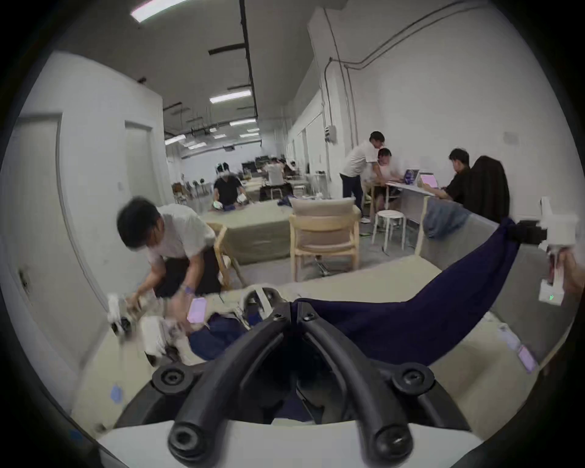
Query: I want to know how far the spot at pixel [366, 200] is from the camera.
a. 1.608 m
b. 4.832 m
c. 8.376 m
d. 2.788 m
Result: d
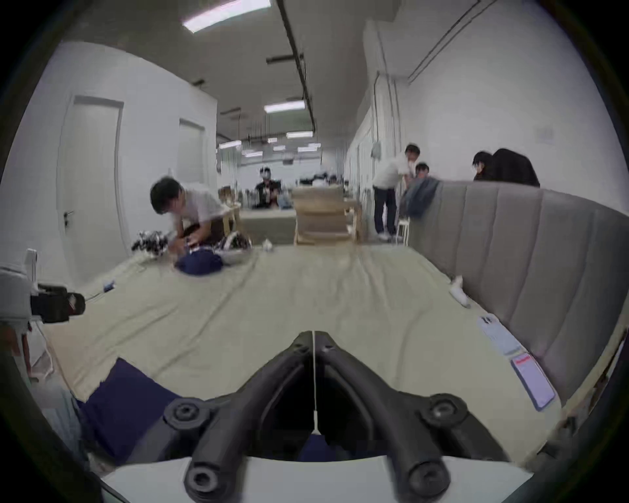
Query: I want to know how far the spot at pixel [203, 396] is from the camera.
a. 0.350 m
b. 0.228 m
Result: b
